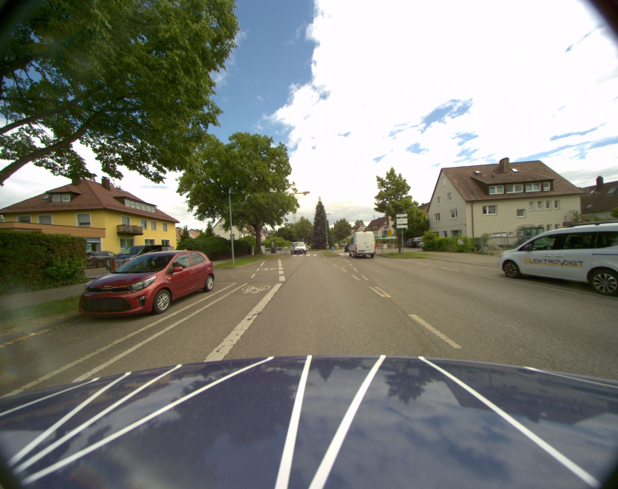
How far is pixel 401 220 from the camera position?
20.8m

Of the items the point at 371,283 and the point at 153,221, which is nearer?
the point at 371,283

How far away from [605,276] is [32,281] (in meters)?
17.2

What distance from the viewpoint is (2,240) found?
6827 millimetres

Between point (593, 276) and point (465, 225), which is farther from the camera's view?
point (465, 225)

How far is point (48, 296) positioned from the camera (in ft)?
24.7

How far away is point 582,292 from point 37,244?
17.6 metres

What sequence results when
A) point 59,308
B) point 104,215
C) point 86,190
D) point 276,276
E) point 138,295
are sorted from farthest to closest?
point 86,190, point 104,215, point 276,276, point 59,308, point 138,295

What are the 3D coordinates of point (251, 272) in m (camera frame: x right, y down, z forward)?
(-3.76, 1.62, 13.87)

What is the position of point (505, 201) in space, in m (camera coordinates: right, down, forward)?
(26.17, -6.12, 29.07)

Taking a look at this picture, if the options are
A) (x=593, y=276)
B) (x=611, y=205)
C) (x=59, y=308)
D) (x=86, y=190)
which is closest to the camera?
(x=593, y=276)

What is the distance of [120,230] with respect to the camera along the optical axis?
88.1ft

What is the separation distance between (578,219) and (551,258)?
34.5m

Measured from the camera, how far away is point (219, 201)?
2427 centimetres

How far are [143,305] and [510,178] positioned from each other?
4182 centimetres

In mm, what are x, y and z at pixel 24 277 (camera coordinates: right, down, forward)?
(-9739, 1025, 7397)

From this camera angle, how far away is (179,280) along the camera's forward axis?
594 cm

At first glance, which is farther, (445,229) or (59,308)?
(445,229)

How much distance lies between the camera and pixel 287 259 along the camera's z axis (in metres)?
24.0

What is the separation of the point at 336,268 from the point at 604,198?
4637 cm

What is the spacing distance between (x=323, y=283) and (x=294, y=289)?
1.46 metres

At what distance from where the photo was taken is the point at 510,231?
2915cm

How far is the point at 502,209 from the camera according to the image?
29.1 m
